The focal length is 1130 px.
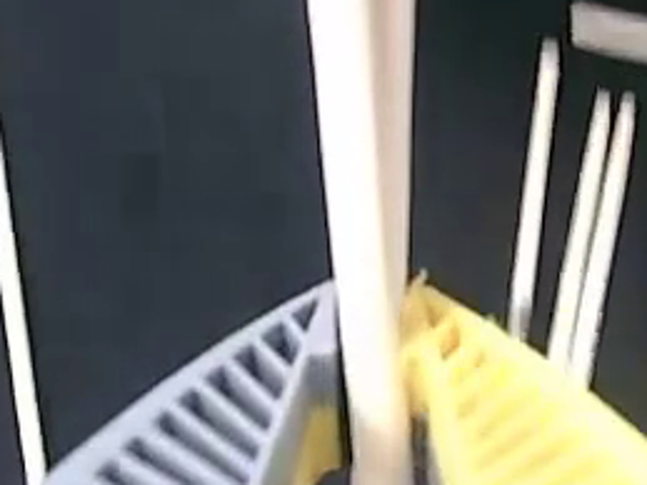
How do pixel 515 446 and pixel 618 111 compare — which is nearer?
pixel 515 446

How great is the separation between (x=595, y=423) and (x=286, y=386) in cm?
3.1

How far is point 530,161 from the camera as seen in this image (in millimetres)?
362

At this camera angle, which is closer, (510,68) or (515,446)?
(515,446)

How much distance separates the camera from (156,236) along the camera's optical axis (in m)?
0.371

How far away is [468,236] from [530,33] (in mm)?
76

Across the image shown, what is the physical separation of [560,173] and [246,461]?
0.880ft

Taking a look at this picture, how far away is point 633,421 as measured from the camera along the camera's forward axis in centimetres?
33.0

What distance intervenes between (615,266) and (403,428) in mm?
230

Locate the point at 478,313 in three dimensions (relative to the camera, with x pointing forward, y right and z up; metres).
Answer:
(0.349, 0.047, -0.022)

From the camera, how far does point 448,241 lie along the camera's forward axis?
357 millimetres

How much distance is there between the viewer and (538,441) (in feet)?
0.352

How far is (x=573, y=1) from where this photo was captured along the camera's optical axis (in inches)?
14.93

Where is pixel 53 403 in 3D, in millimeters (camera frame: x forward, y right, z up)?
(357, -81, -48)

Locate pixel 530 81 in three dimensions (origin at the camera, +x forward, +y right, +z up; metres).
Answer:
(0.371, 0.069, 0.053)

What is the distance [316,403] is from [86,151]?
0.906 feet

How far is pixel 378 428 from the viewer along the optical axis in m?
0.131

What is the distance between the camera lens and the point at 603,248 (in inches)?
13.73

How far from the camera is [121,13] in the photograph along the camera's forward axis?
0.402 meters
